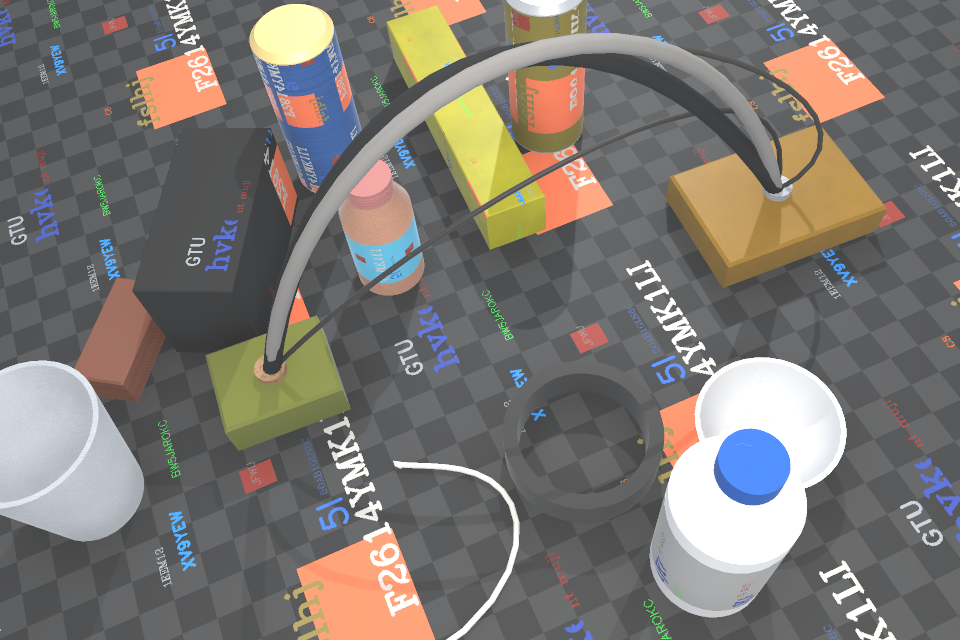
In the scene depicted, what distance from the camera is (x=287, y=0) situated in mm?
780

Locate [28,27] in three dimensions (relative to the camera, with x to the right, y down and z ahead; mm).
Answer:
(-389, -252, 787)

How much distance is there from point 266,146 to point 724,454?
36.0cm

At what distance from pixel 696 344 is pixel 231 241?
0.973ft

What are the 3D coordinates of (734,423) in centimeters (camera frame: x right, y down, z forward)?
(15.2, 6.2, 54.7)

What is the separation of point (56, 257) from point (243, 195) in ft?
0.588

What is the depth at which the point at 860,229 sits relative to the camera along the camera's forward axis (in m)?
0.603

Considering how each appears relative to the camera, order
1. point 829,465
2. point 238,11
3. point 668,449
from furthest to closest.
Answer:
point 238,11 > point 668,449 > point 829,465

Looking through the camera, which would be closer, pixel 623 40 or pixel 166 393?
pixel 623 40

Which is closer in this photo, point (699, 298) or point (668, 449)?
point (668, 449)

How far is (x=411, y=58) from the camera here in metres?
0.679

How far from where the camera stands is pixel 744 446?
1.282 ft

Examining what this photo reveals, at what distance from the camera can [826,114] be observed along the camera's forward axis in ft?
2.201

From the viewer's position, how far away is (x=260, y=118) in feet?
2.332

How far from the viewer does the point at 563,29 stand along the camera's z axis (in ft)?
1.870

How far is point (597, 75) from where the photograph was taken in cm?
70.8

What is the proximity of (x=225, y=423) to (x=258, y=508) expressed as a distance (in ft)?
0.179
